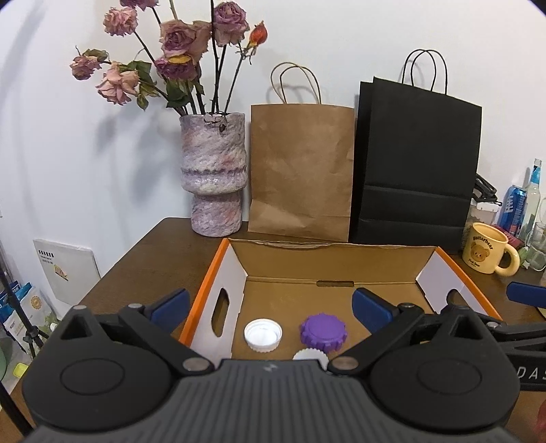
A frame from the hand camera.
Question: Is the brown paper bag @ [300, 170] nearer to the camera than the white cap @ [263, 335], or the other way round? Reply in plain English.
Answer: The white cap.

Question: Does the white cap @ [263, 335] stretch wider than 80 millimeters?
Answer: no

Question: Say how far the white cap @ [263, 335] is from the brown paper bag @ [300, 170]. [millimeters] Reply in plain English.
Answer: About 319 millimeters.

